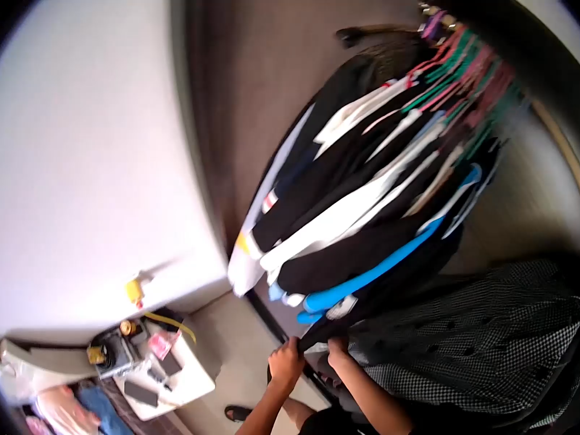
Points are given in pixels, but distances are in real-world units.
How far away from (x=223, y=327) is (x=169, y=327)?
23.33 inches

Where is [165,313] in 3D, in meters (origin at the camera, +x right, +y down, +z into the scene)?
(-0.494, 0.372, 0.722)

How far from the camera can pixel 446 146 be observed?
0.698 feet

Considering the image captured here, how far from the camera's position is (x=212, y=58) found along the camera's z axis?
16.1 centimetres

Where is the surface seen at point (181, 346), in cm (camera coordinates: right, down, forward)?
(-41.3, 47.4, 66.1)

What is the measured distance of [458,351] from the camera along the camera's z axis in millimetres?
353

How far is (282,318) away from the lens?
1.005 m

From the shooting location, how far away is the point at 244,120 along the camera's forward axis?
0.896 ft

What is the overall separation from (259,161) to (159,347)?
780 millimetres

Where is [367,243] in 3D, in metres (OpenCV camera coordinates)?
(0.092, 0.031, 0.251)

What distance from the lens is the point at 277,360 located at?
45.0cm

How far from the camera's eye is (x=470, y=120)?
206 millimetres

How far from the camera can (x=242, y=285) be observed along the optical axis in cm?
60.3

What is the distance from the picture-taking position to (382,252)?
0.801 feet

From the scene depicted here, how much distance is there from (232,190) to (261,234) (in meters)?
0.096
